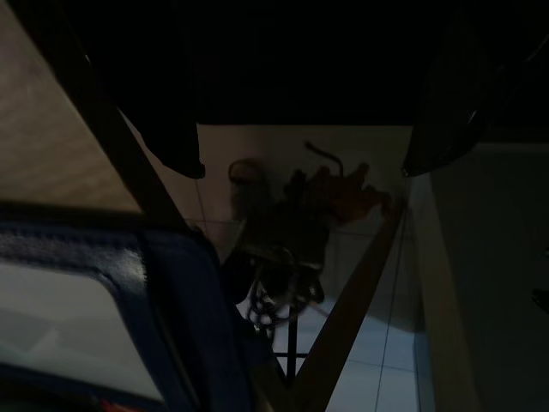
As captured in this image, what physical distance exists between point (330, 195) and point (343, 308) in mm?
403

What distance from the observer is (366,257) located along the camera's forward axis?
2.151 ft

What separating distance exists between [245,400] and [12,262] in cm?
8.6

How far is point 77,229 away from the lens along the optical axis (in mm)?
86

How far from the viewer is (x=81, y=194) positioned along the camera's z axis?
0.276ft

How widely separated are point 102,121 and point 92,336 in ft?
0.238

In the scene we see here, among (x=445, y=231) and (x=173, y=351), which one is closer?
(x=173, y=351)

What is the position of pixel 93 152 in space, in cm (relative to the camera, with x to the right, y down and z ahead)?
(-4.0, -1.3, 7.4)

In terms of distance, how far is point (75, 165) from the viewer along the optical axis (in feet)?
0.258

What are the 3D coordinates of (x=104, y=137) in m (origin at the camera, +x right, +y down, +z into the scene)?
(-0.037, -0.016, 0.074)

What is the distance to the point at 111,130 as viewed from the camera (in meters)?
0.076

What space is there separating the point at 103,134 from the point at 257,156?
2.748 feet

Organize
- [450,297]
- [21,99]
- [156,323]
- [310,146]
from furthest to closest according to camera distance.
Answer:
[310,146] > [450,297] > [156,323] > [21,99]

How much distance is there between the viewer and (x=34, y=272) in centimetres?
9.9

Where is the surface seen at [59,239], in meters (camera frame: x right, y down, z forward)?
(-0.057, 0.007, 0.089)

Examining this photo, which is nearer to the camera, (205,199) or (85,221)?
(85,221)

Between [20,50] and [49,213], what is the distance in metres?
0.045

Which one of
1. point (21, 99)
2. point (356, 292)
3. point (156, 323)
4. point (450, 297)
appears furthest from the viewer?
point (356, 292)

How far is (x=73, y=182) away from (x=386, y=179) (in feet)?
2.687

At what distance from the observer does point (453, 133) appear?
0.083m

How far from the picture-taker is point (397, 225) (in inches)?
30.01

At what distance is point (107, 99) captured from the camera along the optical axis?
7.4 centimetres

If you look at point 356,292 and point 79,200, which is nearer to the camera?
point 79,200
